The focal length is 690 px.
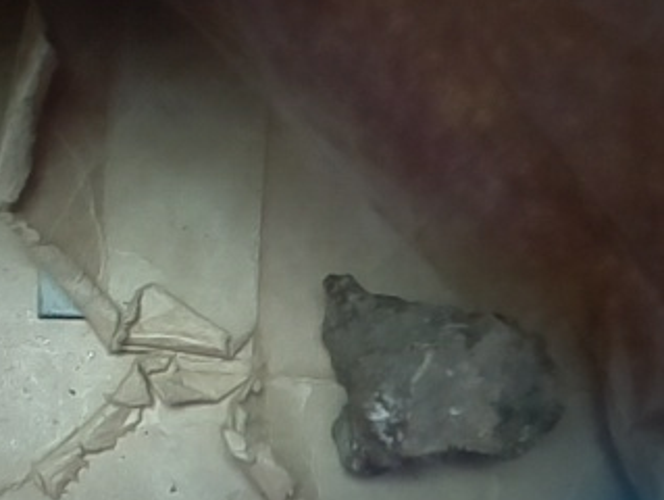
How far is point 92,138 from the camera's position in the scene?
0.410 ft

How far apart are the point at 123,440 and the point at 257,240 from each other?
43mm

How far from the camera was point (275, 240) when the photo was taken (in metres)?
0.13

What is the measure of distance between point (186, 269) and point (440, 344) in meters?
0.05

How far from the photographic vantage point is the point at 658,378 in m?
0.12

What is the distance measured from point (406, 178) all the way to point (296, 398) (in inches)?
1.78

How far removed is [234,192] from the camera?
0.420 ft

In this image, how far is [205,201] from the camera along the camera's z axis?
0.13 meters

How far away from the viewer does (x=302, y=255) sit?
127mm

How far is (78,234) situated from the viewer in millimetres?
119

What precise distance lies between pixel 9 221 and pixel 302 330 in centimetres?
5.4

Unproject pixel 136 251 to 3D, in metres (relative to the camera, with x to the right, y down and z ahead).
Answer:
(-0.035, 0.000, 0.121)

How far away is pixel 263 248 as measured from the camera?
126 millimetres

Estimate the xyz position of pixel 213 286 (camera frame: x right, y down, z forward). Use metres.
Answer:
(-0.021, 0.006, 0.122)

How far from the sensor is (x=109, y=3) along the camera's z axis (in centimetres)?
13.2

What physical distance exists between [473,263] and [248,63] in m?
0.06

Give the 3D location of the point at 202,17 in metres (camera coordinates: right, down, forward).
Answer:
(-0.024, -0.044, 0.134)

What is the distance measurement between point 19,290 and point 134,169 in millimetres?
30
